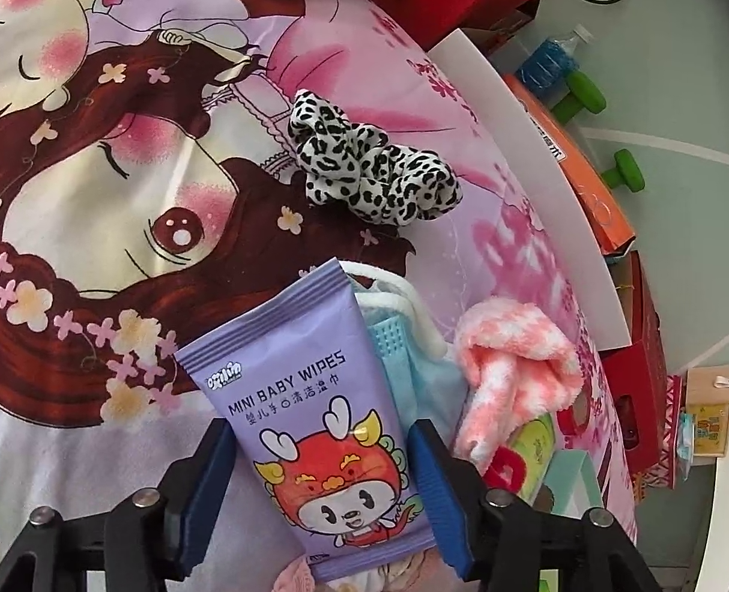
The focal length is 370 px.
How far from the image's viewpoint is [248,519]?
10.8cm

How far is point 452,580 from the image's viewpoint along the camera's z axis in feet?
0.531

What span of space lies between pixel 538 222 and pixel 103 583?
15.80 inches

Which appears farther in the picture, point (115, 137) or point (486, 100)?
point (486, 100)

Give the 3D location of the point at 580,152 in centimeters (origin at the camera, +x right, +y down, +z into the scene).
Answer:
(24.7, -16.5, 34.4)

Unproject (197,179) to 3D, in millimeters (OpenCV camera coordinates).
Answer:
(-64, -47, 129)

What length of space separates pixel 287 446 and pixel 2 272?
11.3 centimetres

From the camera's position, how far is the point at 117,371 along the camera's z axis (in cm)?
9.7

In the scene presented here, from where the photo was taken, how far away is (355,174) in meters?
0.141

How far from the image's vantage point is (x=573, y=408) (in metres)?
0.299

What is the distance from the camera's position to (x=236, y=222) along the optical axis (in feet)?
0.444

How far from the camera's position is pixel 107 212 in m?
0.105

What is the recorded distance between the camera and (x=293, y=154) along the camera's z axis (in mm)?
163

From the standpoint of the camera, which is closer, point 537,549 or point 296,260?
point 537,549

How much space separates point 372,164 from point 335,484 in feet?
0.431

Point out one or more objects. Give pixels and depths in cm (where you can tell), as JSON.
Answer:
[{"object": "leopard scrunchie", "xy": [367, 172]}, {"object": "purple baby wipes pack", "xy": [314, 416], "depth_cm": 10.1}, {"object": "blue mask", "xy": [411, 352], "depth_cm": 12.2}]

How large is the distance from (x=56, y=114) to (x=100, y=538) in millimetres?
148
